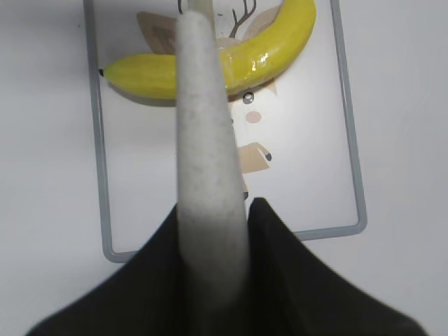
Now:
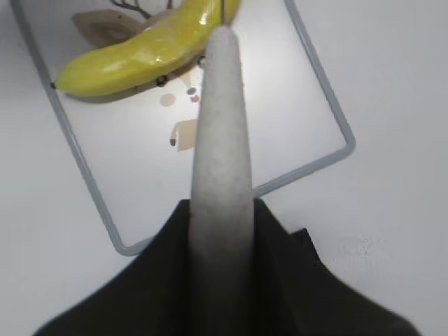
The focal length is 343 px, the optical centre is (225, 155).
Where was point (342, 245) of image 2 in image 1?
hidden
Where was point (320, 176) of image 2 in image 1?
[325, 242]
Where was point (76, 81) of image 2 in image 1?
[125, 77]
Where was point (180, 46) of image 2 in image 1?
[234, 77]
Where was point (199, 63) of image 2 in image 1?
[243, 97]
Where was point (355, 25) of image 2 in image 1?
[399, 110]
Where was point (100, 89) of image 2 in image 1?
[144, 92]
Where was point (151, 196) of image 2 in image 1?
[156, 209]
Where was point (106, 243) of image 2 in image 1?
[94, 241]
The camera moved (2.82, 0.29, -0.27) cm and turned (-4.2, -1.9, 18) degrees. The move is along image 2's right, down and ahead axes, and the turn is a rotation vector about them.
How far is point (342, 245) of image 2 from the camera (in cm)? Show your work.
Match in image 1: hidden, so can't triangulate
Depth by eye ~ 29.5 cm
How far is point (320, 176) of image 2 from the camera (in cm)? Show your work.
Match in image 1: (325, 242)
Lens distortion: small
Without the rotation = (325, 242) rotated by (4.2, 1.9, -18) degrees = (354, 180)
Parallax in x = 354 - 320 = 34 px
Pixels from centre = 354 - 225 = 129 px
Depth = (focal length * move right - pixels from centre * move ahead) / parallax = (343 * 2.82 - 129 * (-0.27)) / 34 = (967.26 - (-34.83)) / 34 = 1002.09 / 34 = 29.5 cm
